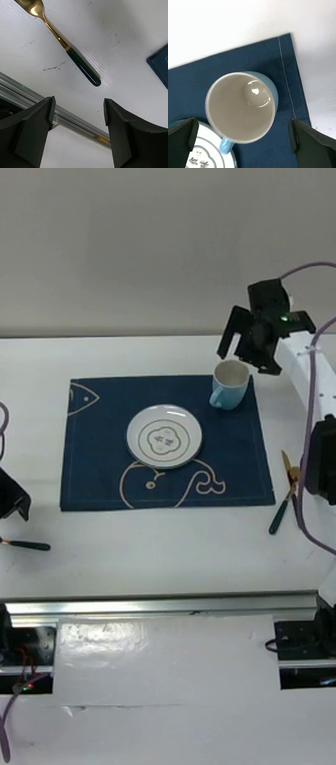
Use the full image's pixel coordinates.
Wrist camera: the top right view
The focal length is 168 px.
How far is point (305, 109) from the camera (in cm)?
26.9
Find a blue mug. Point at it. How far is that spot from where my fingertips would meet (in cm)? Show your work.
Where the fingertips would meet: pixel (242, 122), depth: about 14.9 cm
Blue mug: pixel (238, 106), depth: about 25.5 cm
Forward = object depth - fingertip depth = 25.5 - 14.9 = 10.6 cm
Right of the fingertips: about -1.0 cm
Down from the fingertips: about -1.0 cm
Distance = sqrt(forward^2 + right^2 + down^2) = sqrt(10.6^2 + (-1.0)^2 + (-1.0)^2) = 10.7 cm
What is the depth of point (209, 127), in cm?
31.1
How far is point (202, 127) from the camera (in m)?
0.317
